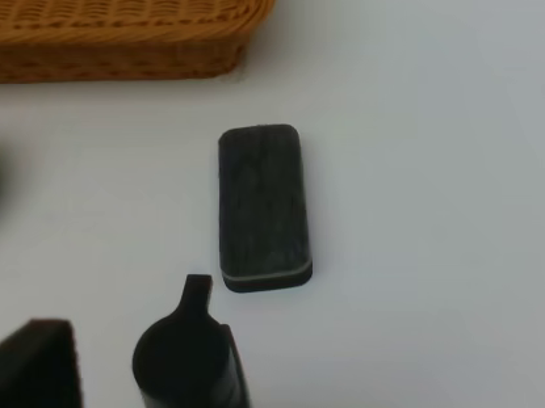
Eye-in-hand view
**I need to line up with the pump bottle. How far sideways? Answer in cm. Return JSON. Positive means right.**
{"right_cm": -4.9}

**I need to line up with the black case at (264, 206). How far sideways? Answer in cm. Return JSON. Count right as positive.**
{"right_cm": -4.1}

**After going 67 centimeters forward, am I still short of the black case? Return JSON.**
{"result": false}

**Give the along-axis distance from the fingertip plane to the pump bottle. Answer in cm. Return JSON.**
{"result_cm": 10.8}

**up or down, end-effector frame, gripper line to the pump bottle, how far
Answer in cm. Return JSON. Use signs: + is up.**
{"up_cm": -8.6}

